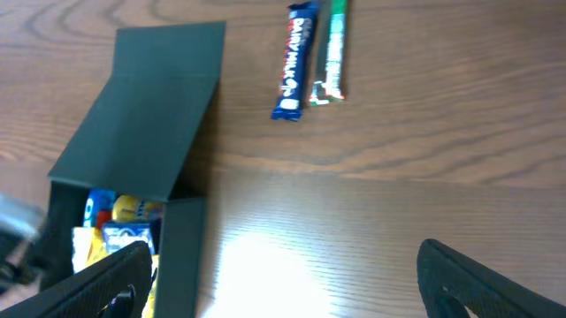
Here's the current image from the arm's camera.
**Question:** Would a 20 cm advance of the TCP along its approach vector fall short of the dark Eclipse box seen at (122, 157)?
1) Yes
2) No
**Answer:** 1)

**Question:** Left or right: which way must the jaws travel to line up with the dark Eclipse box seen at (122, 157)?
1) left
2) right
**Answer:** 1)

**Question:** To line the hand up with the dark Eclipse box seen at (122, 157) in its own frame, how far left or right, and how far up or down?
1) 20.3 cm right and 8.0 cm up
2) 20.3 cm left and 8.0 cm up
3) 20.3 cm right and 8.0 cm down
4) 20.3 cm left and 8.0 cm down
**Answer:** 4)

